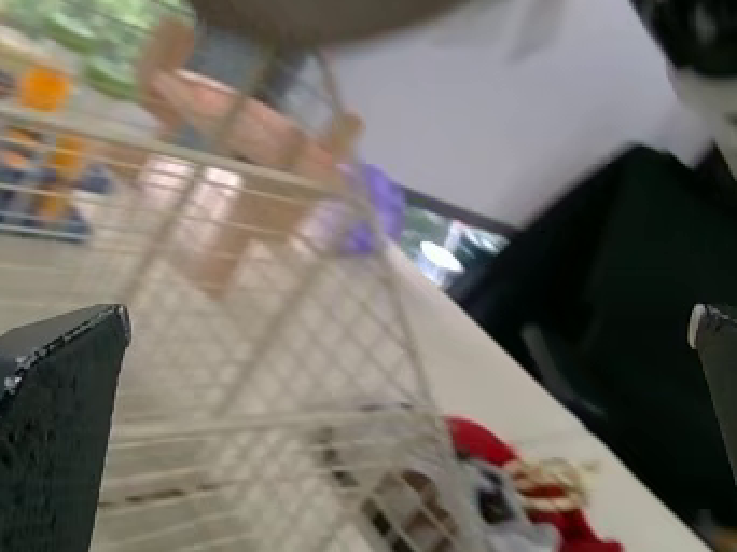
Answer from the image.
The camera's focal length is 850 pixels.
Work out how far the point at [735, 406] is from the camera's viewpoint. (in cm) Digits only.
10
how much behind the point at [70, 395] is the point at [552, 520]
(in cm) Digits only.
37
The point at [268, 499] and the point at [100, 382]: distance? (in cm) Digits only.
33
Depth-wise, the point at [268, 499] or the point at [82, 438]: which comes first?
point at [82, 438]
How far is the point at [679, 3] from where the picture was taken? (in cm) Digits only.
30
